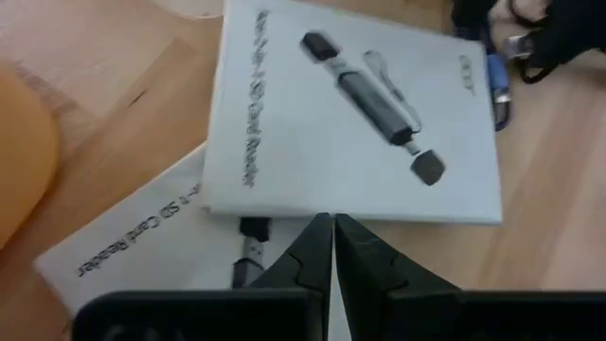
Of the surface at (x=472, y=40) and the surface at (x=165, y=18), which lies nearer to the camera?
surface at (x=165, y=18)

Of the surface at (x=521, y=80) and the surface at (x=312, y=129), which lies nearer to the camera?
surface at (x=312, y=129)

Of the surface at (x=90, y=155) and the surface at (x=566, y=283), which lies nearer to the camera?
surface at (x=90, y=155)

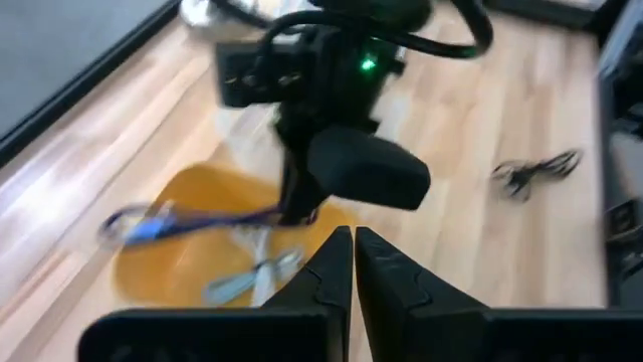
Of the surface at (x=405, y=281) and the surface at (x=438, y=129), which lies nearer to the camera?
surface at (x=405, y=281)

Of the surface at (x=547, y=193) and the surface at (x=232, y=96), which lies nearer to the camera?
surface at (x=232, y=96)

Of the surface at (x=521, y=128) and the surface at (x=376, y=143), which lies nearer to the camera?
surface at (x=376, y=143)

